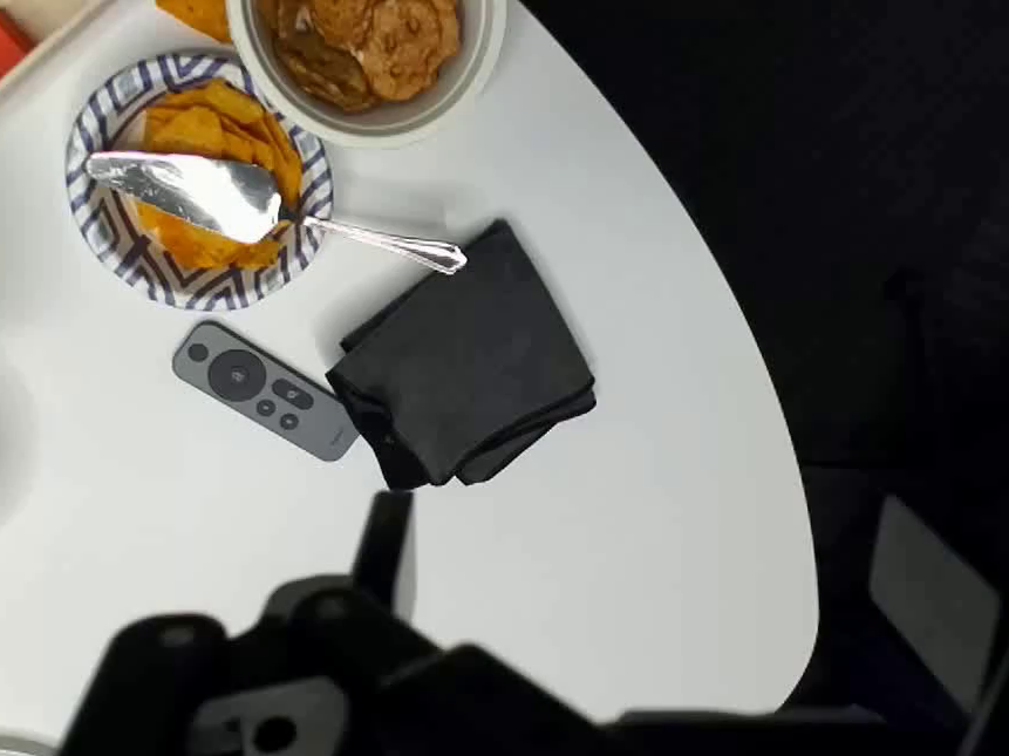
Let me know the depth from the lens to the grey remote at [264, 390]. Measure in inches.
Roughly 24.0 inches.
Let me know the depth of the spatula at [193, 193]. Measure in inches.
Roughly 20.8 inches.
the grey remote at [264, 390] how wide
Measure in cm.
About 4.8 centimetres across.
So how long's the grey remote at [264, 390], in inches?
Roughly 5.6 inches.
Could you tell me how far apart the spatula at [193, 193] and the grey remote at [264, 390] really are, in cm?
14.5 centimetres
